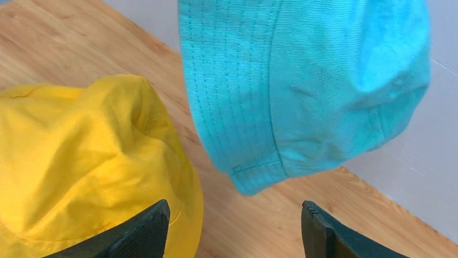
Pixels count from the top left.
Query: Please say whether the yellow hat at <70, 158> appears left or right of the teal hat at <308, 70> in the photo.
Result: Left
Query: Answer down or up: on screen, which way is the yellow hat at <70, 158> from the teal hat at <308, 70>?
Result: Down
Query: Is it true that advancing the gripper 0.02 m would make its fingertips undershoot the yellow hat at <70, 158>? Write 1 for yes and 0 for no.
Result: 1
